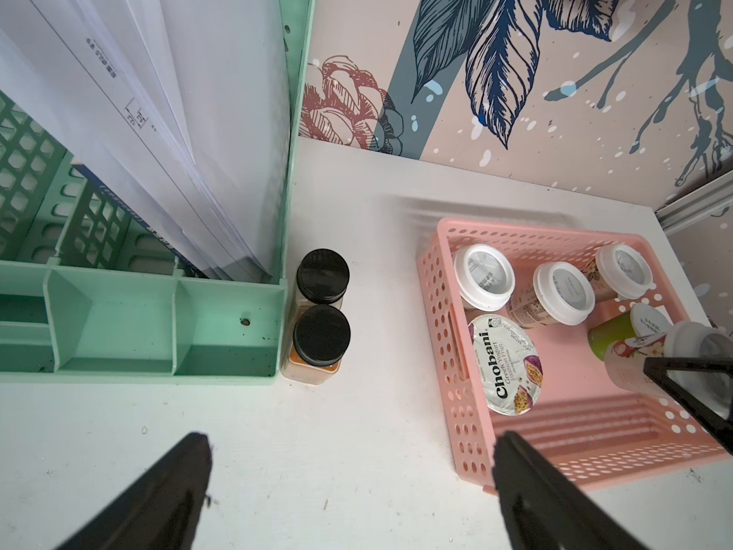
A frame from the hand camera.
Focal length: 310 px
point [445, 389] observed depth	34.2 cm.
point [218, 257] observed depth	25.8 cm.
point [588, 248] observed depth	43.8 cm.
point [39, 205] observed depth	29.2 cm.
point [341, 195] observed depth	42.2 cm.
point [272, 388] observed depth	30.2 cm.
